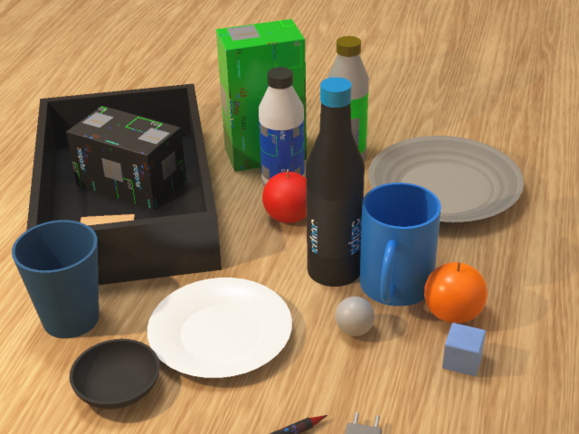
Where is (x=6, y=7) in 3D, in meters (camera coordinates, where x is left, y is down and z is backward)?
(0.496, -0.367, -1.613)

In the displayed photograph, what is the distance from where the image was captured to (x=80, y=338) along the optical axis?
0.942m

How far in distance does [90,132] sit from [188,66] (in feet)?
1.139

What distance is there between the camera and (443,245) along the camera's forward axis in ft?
3.450

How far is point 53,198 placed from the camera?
44.81 inches

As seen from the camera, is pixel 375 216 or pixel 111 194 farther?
pixel 111 194

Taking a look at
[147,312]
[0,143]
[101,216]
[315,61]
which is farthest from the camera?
[315,61]

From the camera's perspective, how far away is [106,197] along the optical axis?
44.77 inches

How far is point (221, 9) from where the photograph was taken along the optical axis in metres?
1.587

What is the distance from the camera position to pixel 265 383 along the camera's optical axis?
0.887 metres

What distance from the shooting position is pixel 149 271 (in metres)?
1.010

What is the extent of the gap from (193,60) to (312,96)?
0.724ft

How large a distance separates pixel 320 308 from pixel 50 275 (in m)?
0.280

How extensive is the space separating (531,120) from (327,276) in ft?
1.471

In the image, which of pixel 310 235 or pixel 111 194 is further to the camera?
pixel 111 194

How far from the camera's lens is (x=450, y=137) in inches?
47.16

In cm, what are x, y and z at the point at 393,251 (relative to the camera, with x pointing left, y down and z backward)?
(-10.2, 3.4, -90.5)
